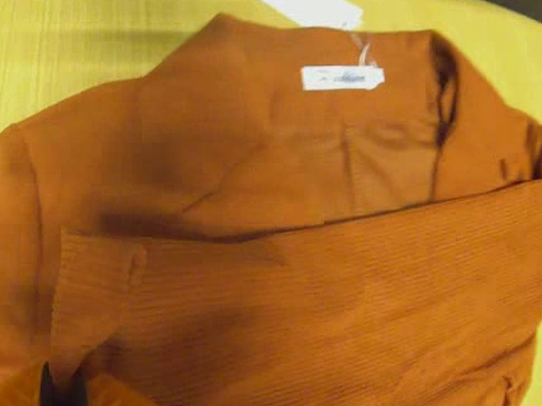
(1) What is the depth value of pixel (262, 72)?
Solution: Close to 233mm.
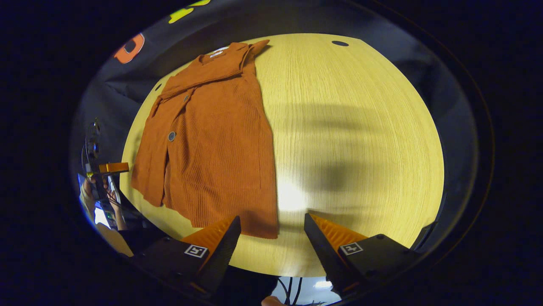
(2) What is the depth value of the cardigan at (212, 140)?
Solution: Close to 216mm.
